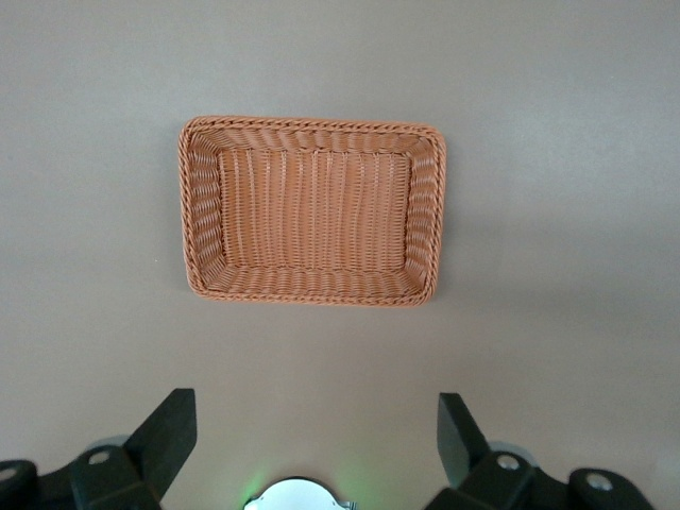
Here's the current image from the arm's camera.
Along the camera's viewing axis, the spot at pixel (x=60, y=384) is 67 centimeters out.
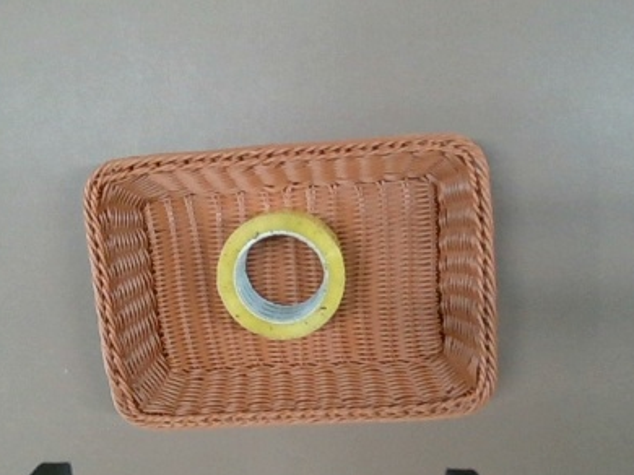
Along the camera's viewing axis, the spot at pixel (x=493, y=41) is 57 centimeters out.
